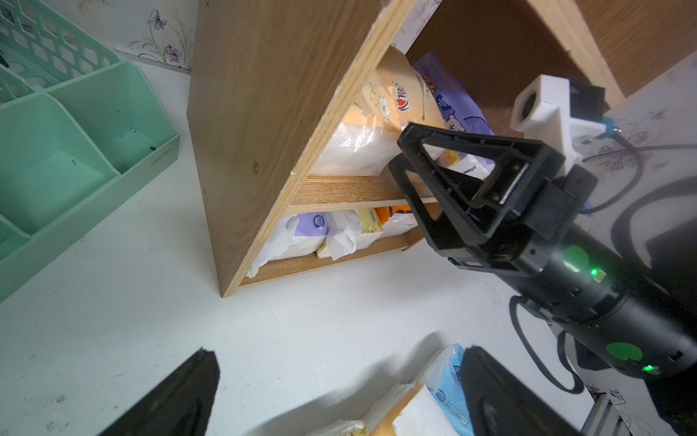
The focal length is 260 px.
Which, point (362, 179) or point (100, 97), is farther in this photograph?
point (100, 97)

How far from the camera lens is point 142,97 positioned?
282 mm

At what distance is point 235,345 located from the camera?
0.879 ft

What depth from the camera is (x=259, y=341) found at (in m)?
0.283

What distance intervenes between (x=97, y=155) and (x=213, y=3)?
170 millimetres

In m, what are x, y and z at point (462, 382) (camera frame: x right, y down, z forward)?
(0.043, 0.058, 0.099)

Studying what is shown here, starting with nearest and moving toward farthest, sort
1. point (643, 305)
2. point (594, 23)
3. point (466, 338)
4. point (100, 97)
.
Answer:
point (643, 305) < point (100, 97) < point (594, 23) < point (466, 338)

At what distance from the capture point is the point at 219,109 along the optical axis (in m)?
0.239

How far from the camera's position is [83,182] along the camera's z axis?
243mm

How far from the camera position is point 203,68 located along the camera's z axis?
0.897 ft

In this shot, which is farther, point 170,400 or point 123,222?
point 123,222

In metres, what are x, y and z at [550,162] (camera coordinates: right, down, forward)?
(0.114, -0.029, 0.148)

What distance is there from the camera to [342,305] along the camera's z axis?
359 millimetres

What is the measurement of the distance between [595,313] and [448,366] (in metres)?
0.244

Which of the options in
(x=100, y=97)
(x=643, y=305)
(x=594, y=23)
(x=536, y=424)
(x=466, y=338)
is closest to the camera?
(x=536, y=424)

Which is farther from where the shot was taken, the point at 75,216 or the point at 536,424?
the point at 75,216

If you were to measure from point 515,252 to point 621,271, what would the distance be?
0.234 ft

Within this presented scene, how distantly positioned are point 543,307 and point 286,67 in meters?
0.207

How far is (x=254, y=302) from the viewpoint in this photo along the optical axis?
29.9 cm

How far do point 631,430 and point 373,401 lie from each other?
69.1cm

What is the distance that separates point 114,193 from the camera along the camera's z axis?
0.820ft

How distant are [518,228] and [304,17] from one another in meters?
0.152

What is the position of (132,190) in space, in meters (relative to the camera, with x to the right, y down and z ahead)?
(-0.237, -0.028, 0.276)
